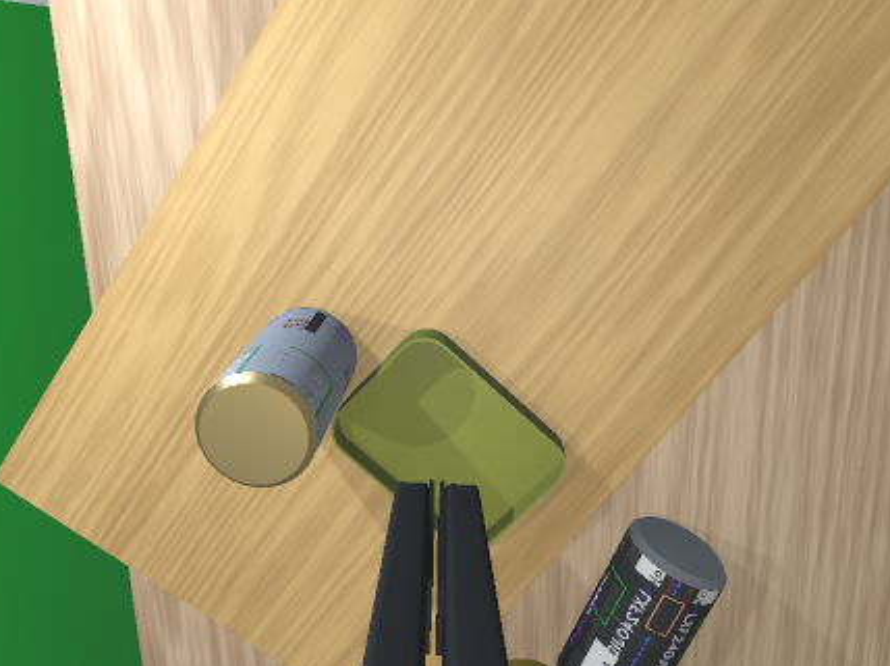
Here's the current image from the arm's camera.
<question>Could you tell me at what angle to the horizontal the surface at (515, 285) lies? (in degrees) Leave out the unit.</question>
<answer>0</answer>
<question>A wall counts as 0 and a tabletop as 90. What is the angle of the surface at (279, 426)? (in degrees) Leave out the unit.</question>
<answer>90</answer>
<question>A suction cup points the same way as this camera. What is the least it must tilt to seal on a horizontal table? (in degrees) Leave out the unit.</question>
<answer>19</answer>
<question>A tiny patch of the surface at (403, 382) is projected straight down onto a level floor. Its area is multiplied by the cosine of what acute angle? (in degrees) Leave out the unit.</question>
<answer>0</answer>
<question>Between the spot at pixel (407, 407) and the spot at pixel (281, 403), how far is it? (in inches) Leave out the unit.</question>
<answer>5.6</answer>
